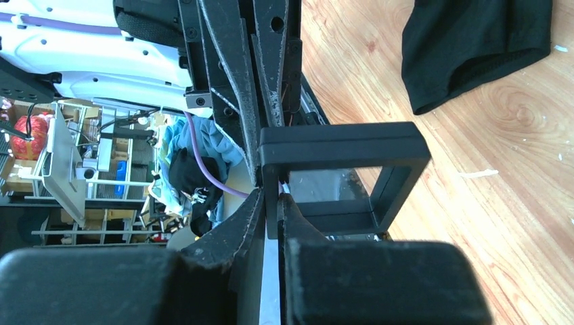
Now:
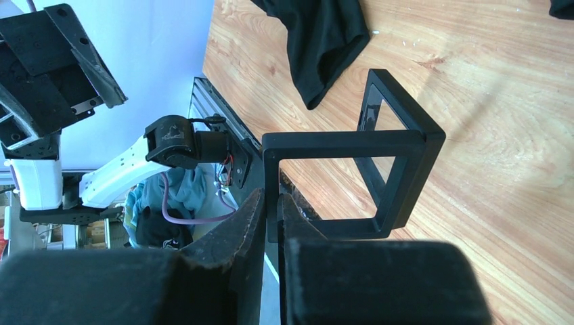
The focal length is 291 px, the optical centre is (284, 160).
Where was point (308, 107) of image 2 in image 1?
[415, 112]
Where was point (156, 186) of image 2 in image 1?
[198, 130]
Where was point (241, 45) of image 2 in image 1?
[334, 1]
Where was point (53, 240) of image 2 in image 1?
[90, 156]
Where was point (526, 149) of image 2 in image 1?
out of view
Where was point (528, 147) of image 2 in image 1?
out of view
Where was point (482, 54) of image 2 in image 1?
out of view
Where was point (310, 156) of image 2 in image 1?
moved
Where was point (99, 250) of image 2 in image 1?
on the gripper
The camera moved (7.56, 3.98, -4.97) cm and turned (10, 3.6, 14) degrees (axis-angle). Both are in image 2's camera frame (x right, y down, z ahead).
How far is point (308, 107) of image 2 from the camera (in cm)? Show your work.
Same point in image 1: (415, 112)
Lens distortion: small
Corrected for the turn = (415, 112) rotated by (-10, -3.6, -14) degrees = (383, 137)
Disparity in x = 383 − 308 = 75 px
Pixels from centre = 383 − 284 = 99 px
Depth = (focal length × move right − pixels from centre × move ahead) ÷ disparity = (291 × 7.56 − 99 × (-4.97)) ÷ 75 = (2199.96 − (-492.03)) ÷ 75 = 2691.99 ÷ 75 = 35.9 cm
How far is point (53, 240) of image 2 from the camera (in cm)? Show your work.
Same point in image 1: (90, 156)
Lens distortion: small
Corrected for the turn = (90, 156) rotated by (-10, -3.6, -14) degrees = (68, 261)
Disparity in y = 261 − 240 = 21 px
Pixels from centre = 261 − 160 = 101 px
Depth = (focal length × move down − pixels from centre × move ahead) ÷ disparity = (291 × 3.98 − 101 × (-4.97)) ÷ 21 = (1158.18 − (-501.97)) ÷ 21 = 1660.15 ÷ 21 = 79.1 cm
